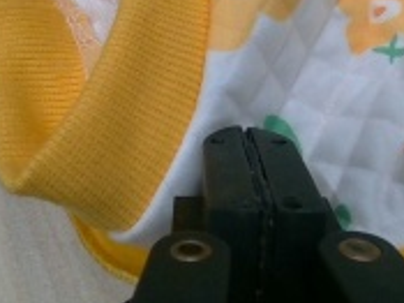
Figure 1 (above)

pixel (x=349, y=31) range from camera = 11.0 cm
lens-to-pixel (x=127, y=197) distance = 9.4 cm
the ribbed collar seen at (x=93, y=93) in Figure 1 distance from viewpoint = 8.9 cm
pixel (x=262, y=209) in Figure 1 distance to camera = 7.5 cm
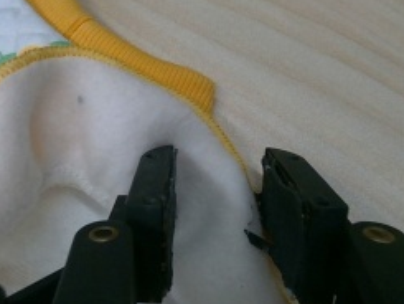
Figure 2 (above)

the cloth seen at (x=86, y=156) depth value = 9.6 cm
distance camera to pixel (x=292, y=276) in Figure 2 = 7.5 cm
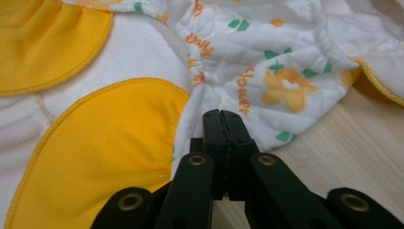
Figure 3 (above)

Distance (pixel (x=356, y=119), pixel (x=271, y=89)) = 6.3 cm
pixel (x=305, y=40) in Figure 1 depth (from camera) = 10.8 cm
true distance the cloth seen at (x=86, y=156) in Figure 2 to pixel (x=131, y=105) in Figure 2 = 1.8 cm
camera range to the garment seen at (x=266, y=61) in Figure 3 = 9.7 cm
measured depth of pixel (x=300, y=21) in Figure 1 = 10.5 cm
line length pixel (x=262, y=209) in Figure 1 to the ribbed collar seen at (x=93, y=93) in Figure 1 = 3.7 cm
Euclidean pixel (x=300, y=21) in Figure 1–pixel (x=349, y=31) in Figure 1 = 1.3 cm
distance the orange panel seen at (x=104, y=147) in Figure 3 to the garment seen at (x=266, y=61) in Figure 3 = 9.2 cm
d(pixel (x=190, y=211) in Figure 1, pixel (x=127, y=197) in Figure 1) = 1.5 cm
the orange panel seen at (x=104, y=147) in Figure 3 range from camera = 10.7 cm
